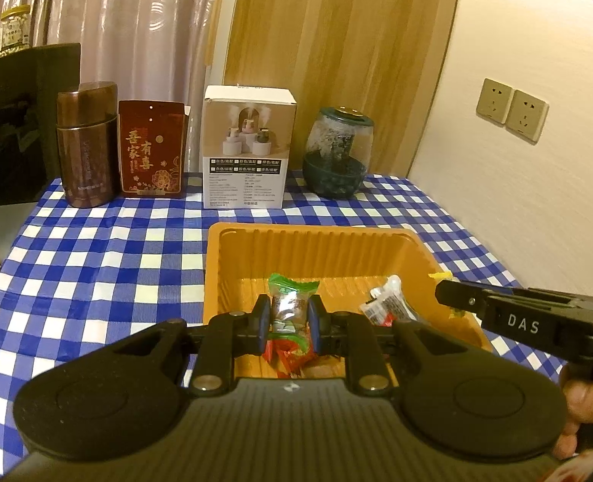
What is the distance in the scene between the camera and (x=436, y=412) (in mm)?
47

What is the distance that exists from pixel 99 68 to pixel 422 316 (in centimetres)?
145.7

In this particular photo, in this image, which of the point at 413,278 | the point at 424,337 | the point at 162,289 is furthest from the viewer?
the point at 413,278

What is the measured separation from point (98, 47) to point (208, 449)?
1449 millimetres

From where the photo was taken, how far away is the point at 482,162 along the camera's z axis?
502mm

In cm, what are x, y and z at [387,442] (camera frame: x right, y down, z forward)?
(1.7, 3.8, 4.2)

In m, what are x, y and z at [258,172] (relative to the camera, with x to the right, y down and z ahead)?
(-0.059, -0.105, 0.428)

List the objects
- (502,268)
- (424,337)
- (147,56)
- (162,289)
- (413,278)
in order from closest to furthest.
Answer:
(424,337) < (162,289) < (413,278) < (502,268) < (147,56)

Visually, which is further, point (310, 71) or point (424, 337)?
point (310, 71)

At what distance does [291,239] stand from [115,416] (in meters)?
0.29

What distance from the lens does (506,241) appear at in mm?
463

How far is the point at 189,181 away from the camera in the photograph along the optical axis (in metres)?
0.50

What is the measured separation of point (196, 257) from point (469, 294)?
1.013 feet

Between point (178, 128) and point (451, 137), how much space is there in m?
0.58

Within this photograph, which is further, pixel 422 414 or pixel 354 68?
pixel 354 68

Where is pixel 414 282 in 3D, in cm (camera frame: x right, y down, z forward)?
(15.3, 5.5, 34.4)

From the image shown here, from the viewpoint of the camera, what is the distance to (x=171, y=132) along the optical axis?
37.8 centimetres

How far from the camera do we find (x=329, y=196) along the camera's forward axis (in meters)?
0.53

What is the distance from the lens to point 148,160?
15.43 inches

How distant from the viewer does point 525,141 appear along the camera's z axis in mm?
391

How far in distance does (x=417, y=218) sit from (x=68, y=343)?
0.61 meters

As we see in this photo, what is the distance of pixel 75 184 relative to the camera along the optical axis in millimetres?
342

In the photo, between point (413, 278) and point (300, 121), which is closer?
point (413, 278)
